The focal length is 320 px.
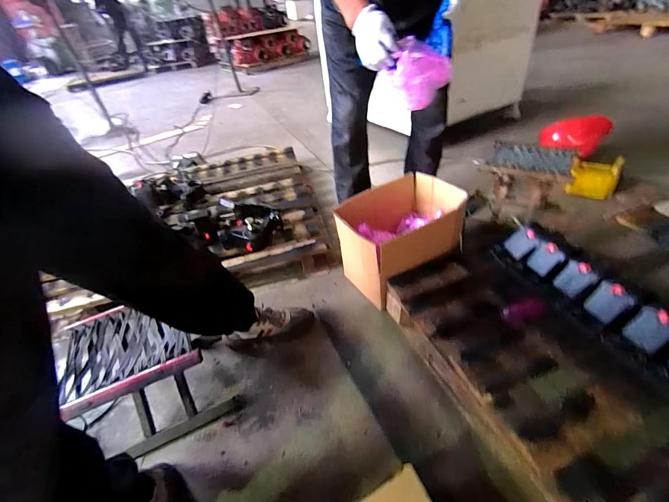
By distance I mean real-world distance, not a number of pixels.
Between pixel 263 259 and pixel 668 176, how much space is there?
1.567 metres

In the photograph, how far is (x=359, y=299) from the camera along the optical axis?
960 mm

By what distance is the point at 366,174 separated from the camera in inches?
43.64

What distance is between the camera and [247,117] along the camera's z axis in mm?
2586

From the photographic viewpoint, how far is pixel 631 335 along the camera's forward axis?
24.85 inches

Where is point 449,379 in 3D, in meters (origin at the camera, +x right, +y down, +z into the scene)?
(0.263, 0.294, 0.733)

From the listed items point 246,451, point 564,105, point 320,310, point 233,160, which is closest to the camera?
point 246,451

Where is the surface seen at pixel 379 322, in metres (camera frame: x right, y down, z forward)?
(0.125, 0.199, 0.890)

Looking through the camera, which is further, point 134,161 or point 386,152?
point 134,161

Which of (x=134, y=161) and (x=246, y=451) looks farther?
(x=134, y=161)

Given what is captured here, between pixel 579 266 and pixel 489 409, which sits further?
pixel 579 266

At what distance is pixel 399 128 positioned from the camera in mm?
1739

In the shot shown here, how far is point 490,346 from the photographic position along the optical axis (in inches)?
27.53

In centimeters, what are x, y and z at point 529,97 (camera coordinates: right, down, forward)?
(135.4, -106.7, 223.9)

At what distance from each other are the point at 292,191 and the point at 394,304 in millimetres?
751

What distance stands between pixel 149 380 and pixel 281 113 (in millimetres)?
2338

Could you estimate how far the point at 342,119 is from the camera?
1.038 m

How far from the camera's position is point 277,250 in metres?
1.053

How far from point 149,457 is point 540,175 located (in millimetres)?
1230

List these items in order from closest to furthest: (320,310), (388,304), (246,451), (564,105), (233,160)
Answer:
(246,451) → (388,304) → (320,310) → (233,160) → (564,105)

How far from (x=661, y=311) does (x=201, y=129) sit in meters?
2.674

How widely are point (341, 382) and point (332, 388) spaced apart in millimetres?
26

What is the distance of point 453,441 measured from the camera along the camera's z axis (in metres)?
0.650
